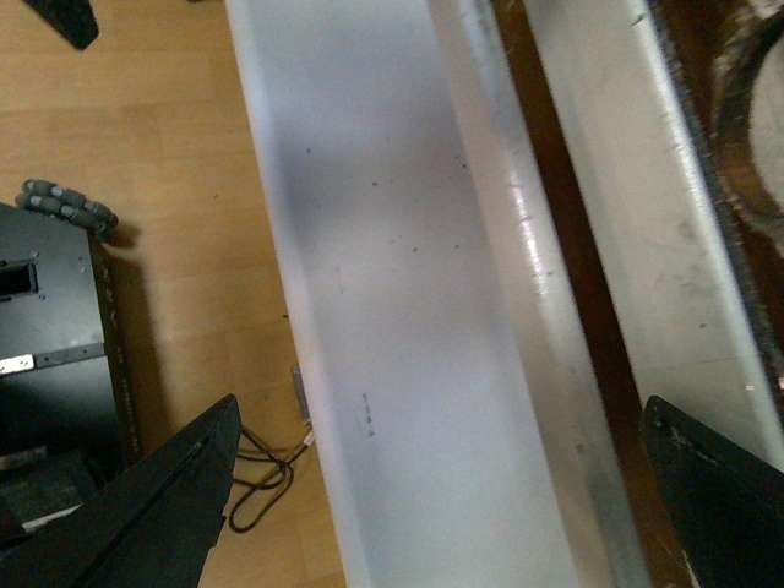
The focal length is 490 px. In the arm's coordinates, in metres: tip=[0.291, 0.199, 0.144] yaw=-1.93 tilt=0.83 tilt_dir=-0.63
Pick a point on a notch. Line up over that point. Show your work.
Notch: pixel (747, 110)
Spot straight below the gripper: (320, 421)
Gap right in the image ≈ 0.045 m
Gap up in the image ≈ 0.052 m
Image right, in the arm's axes = (cos(yaw), sin(yaw)) = (cos(-1.93), sin(-1.93)) = (-0.352, -0.936)
Image up, in the arm's axes = (-sin(yaw), cos(yaw)) = (0.936, -0.352)
Move = gap right * image right + gap up * image up = 0.045 * (-0.352, -0.936) + 0.052 * (0.936, -0.352) = (0.033, -0.060) m
New position = tip + move = (0.291, 0.199) + (0.033, -0.060) = (0.324, 0.139) m
Length of the move = sqrt(0.033^2 + (-0.060)^2) = 0.068 m
Lined up to begin with (within 0.02 m)? 0.068 >= 0.02, so no
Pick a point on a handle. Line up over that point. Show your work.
Handle: pixel (551, 306)
Spot straight below the gripper: (320, 421)
Gap right in the image ≈ 0.031 m
Gap up in the image ≈ 0.025 m
Image right, in the arm's axes = (cos(yaw), sin(yaw)) = (cos(-1.93), sin(-1.93)) = (-0.352, -0.936)
Image up, in the arm's axes = (-sin(yaw), cos(yaw)) = (0.936, -0.352)
Move = gap right * image right + gap up * image up = 0.031 * (-0.352, -0.936) + 0.025 * (0.936, -0.352) = (0.012, -0.038) m
New position = tip + move = (0.291, 0.199) + (0.012, -0.038) = (0.303, 0.161) m
Length of the move = sqrt(0.012^2 + (-0.038)^2) = 0.040 m
Lined up to begin with (within 0.02 m)? 0.040 >= 0.02, so no
